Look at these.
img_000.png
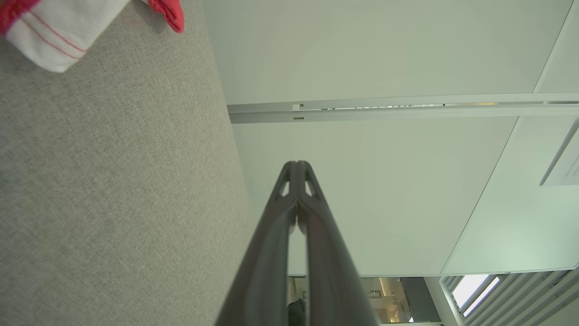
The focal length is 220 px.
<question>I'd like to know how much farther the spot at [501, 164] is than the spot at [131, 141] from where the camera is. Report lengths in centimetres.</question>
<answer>60.5 cm.</answer>
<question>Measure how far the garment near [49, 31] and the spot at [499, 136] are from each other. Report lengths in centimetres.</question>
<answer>103.2 cm.</answer>
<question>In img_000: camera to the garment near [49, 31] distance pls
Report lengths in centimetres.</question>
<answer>9.4 cm.</answer>
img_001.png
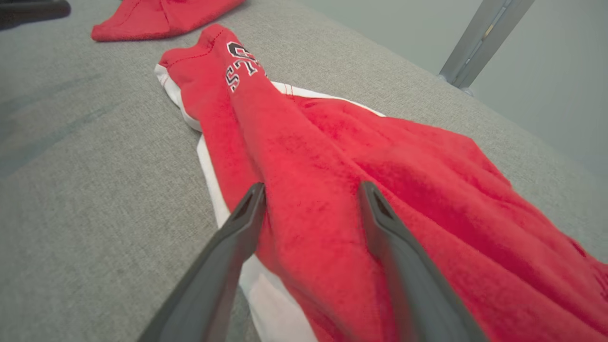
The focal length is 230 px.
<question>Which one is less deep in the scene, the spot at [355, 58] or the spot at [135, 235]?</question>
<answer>The spot at [135, 235].</answer>
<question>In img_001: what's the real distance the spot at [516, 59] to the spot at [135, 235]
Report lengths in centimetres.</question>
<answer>63.2 cm.</answer>
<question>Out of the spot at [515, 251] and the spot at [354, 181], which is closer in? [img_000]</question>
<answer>The spot at [354, 181].</answer>
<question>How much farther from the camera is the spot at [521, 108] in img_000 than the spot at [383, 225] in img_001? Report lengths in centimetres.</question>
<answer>57.3 cm.</answer>
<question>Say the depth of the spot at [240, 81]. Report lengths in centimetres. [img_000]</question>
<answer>67.9 cm.</answer>
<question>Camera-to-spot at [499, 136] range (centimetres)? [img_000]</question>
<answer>72.1 cm.</answer>
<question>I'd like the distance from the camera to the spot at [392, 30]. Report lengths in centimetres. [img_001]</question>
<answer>55.0 cm.</answer>
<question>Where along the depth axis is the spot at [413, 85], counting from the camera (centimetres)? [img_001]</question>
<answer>25.7 cm.</answer>
